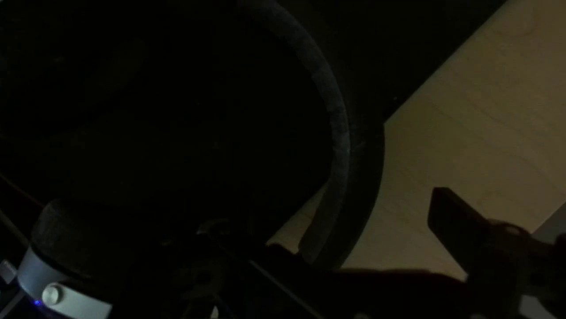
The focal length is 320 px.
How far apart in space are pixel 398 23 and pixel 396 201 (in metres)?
0.111

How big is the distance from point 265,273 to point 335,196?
0.080 metres

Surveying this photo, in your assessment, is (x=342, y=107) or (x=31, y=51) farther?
(x=31, y=51)

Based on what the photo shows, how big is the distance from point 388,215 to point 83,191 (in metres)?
0.209

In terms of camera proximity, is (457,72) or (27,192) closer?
(457,72)

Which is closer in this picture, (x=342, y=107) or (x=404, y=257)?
(x=342, y=107)

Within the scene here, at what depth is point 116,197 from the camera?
0.734 feet

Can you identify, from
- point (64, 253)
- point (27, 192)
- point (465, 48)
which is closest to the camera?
point (64, 253)

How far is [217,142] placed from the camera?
213mm

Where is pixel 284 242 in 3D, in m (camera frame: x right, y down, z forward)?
(0.001, 0.055, 0.219)

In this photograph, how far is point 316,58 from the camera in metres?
0.153

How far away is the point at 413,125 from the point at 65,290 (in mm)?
202

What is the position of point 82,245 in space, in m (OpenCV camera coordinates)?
(-0.086, 0.036, 0.140)

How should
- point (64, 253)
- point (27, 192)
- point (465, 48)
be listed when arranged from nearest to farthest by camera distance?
point (64, 253) → point (465, 48) → point (27, 192)

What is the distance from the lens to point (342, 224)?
156mm

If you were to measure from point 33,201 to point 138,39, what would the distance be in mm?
133

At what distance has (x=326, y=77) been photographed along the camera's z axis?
154mm

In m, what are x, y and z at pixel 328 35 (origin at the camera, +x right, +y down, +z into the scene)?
(0.021, -0.058, 0.150)

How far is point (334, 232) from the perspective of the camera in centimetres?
15.7

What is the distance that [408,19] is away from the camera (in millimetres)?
195

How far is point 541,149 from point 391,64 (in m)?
0.110

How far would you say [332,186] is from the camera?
6.40 inches

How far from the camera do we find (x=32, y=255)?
140 millimetres
